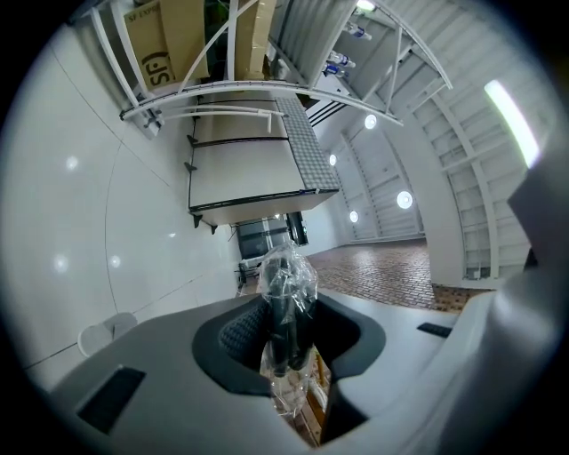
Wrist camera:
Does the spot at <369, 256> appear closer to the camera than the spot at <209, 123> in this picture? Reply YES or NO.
NO
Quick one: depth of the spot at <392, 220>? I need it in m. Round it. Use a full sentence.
The distance from the camera to the spot at <392, 220> comes out to 4.5 m.
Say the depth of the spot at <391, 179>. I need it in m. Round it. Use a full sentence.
The range from the camera to the spot at <391, 179> is 4.1 m.
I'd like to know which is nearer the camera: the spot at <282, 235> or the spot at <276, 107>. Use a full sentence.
Looking at the spot at <282, 235> and the spot at <276, 107>, what sits nearer the lens is the spot at <276, 107>.
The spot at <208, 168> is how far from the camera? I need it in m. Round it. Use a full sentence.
The camera sees the spot at <208, 168> at a depth of 1.4 m.
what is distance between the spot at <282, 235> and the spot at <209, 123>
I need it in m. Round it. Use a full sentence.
Measured point to point, the spot at <282, 235> and the spot at <209, 123> are 5.2 m apart.
